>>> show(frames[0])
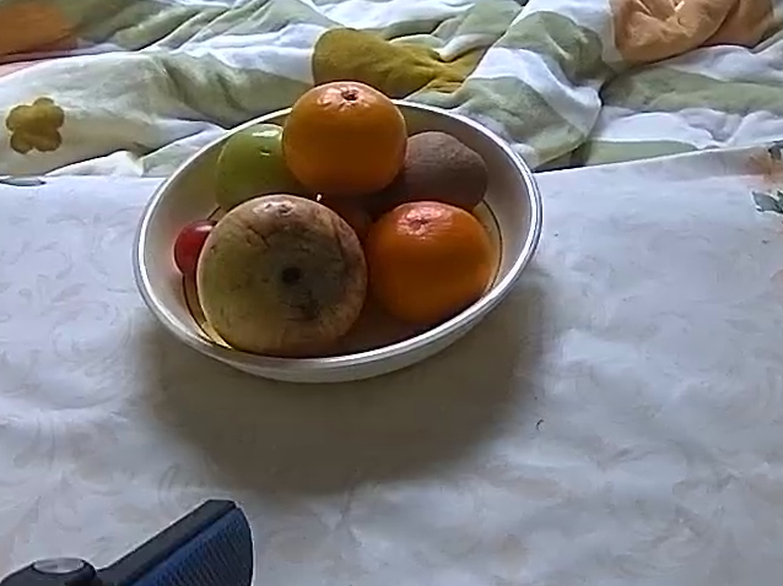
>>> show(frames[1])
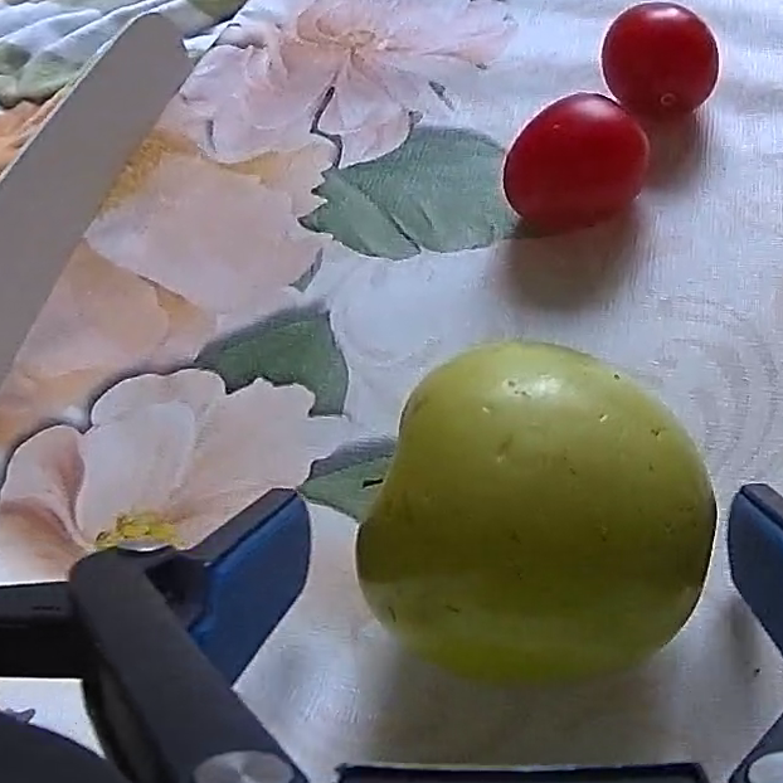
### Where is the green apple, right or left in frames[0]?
left

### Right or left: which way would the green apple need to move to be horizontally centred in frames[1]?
left

